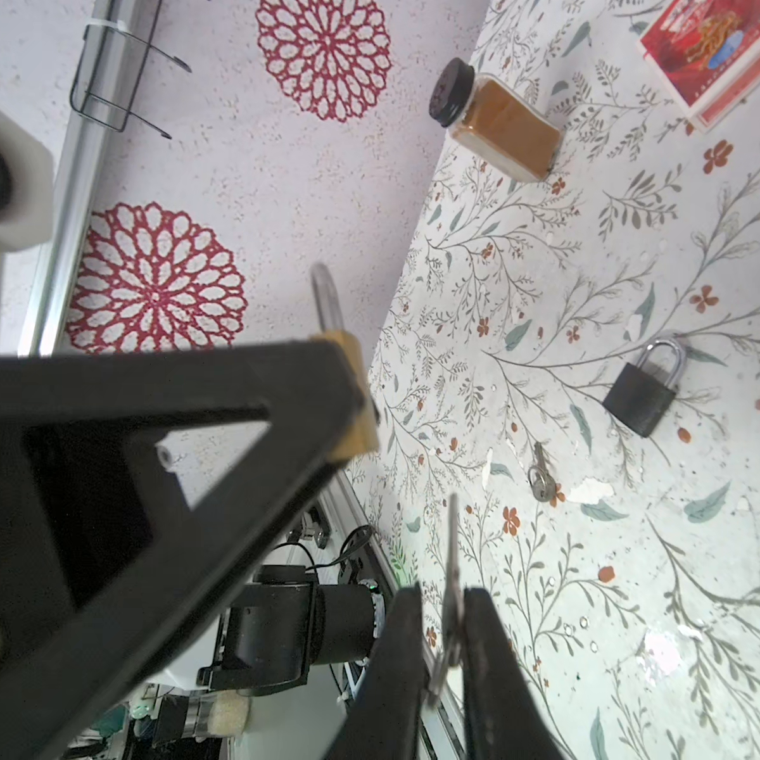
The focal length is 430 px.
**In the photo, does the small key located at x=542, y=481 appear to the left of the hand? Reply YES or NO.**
NO.

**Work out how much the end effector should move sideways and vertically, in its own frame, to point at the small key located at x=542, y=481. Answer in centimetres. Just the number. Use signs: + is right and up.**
(6.9, -10.4)

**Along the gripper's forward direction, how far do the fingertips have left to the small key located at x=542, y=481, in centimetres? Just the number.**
16.2

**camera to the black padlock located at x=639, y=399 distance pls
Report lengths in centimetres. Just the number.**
23.4

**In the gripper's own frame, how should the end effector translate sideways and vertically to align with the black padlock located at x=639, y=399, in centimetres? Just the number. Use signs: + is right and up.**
(11.0, -3.1)

